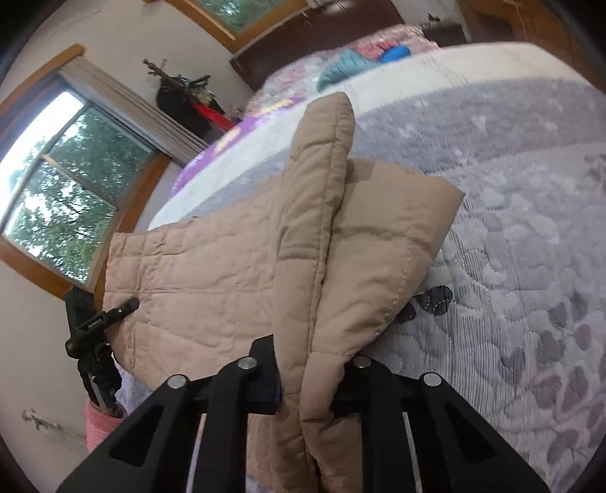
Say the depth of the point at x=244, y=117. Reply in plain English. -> Measured from the camera, the point at x=244, y=117 is 190.1 cm away.
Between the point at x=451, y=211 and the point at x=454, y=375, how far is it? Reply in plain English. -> The vector from the point at x=454, y=375 to the point at x=451, y=211 has a length of 10.0 cm.
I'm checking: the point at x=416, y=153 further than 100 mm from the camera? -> yes
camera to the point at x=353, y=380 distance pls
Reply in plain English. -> The point at x=353, y=380 sits 7.4 cm from the camera.
